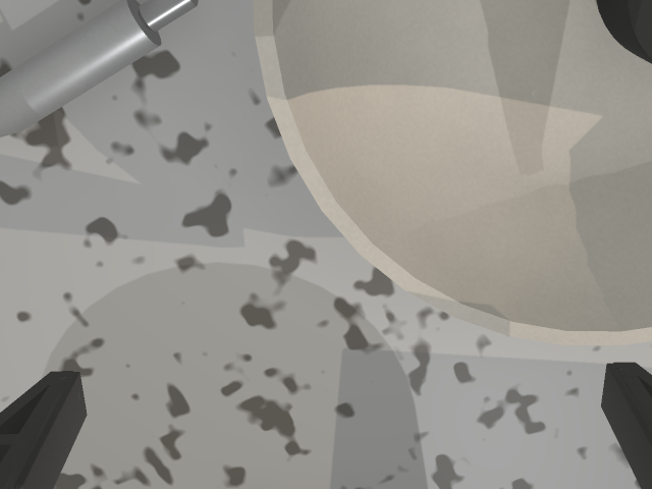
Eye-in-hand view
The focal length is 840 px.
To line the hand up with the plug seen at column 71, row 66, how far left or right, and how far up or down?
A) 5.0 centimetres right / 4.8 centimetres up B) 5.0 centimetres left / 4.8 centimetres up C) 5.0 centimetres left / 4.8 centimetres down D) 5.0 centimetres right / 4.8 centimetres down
B)
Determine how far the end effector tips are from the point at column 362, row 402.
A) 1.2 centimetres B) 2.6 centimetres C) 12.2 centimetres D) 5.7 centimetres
D)
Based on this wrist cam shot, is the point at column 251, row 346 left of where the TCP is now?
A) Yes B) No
A)
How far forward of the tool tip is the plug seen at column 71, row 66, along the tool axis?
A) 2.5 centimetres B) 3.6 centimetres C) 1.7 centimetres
B)
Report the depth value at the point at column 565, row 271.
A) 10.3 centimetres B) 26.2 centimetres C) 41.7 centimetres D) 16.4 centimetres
D)
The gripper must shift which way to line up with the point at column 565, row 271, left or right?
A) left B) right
B)
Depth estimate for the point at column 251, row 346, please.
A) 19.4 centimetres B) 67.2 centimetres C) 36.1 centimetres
A)
